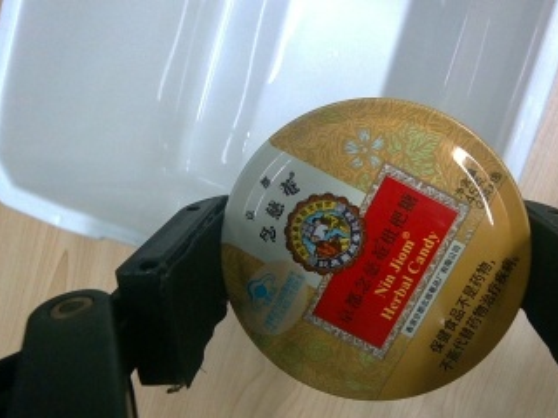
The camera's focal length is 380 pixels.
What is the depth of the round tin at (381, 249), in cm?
8.6
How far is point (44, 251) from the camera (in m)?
0.269
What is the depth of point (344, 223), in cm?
8.4
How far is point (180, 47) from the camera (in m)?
0.235
